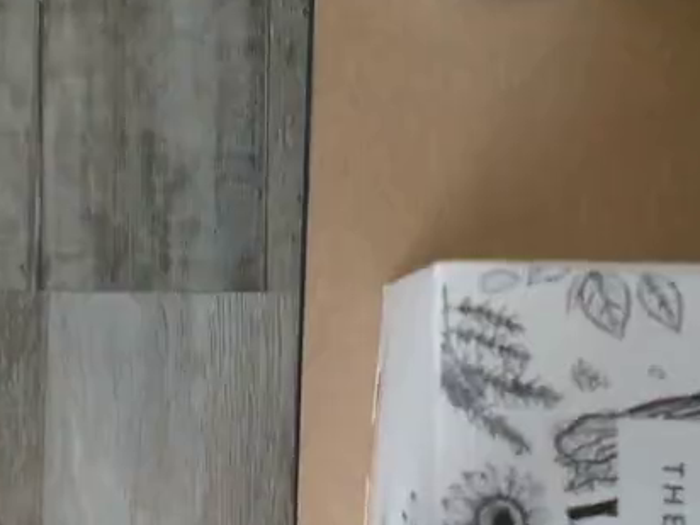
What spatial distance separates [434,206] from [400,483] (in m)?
0.153

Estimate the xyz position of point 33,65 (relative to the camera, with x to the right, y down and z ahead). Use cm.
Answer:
(-12.2, -7.6, 39.9)

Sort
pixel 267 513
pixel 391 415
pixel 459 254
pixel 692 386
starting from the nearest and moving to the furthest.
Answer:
pixel 692 386, pixel 391 415, pixel 459 254, pixel 267 513

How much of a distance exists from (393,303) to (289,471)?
0.154 m

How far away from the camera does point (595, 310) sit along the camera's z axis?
0.461 feet

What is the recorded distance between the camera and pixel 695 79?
0.328 meters

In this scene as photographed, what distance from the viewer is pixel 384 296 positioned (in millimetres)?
311

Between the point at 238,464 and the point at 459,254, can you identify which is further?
the point at 238,464

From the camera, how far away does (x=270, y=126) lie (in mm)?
400

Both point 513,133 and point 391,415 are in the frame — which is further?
point 513,133

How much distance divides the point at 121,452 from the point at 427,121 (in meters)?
0.174

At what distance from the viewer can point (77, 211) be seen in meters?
0.397

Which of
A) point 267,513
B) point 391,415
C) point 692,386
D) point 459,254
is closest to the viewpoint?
point 692,386

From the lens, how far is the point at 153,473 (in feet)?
1.288

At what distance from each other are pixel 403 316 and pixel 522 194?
4.96 inches

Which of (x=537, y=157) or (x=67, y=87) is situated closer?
(x=537, y=157)

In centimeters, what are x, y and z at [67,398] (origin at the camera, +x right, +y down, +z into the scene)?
(-10.7, 5.1, 39.3)

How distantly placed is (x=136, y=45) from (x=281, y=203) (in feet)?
0.272

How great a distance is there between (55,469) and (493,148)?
20.5 centimetres

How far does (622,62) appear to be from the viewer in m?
0.328

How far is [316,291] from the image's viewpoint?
324mm

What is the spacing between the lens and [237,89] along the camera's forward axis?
1.315ft

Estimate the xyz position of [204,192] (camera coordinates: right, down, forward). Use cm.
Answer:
(-5.6, -2.7, 39.8)
